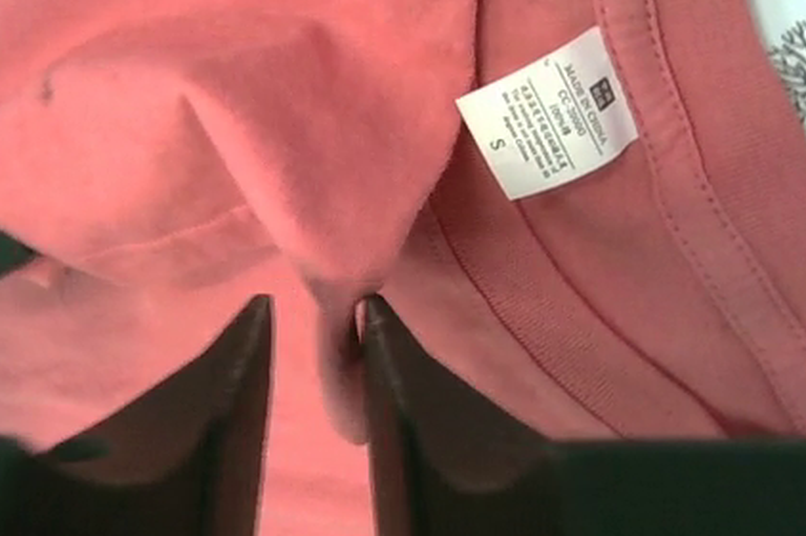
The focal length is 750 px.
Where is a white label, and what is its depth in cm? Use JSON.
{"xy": [549, 121], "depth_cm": 15.1}
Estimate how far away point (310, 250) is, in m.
0.144
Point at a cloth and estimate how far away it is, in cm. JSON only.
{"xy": [155, 10], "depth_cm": 20.8}
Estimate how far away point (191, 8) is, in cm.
20.2
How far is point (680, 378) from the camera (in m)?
0.168
